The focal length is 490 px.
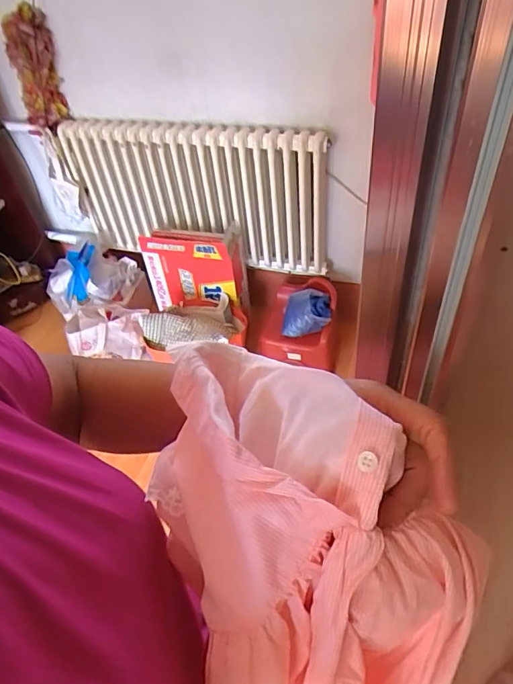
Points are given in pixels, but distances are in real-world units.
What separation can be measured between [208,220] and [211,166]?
0.204 meters

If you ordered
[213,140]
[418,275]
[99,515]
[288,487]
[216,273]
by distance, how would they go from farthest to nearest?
[216,273]
[213,140]
[418,275]
[99,515]
[288,487]

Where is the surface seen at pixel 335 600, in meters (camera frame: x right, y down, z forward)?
(0.042, 0.139, 0.263)

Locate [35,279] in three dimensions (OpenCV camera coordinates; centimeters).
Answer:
(-97.9, -27.6, 217.7)

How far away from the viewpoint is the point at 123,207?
1.832 metres

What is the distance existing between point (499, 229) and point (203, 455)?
0.373 m

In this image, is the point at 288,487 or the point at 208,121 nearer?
the point at 288,487

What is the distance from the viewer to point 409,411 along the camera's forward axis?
28.2cm

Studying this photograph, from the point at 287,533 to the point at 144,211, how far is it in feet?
5.605

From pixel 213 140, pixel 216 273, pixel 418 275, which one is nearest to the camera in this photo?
pixel 418 275

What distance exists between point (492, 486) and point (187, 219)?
142.1cm

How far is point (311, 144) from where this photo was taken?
1.468 meters

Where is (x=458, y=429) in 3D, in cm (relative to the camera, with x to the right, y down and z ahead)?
(27.7, 12.0, 67.2)

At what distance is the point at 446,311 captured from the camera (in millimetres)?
318

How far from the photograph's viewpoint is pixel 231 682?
29.4 cm

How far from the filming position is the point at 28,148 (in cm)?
180.2

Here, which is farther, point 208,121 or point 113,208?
point 113,208

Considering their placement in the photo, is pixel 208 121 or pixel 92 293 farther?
pixel 92 293

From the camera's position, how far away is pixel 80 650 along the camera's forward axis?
0.766 feet

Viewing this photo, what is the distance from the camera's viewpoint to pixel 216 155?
162.0 centimetres

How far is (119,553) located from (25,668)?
0.275 ft

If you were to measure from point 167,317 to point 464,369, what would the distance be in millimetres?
1232

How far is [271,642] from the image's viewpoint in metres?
0.279
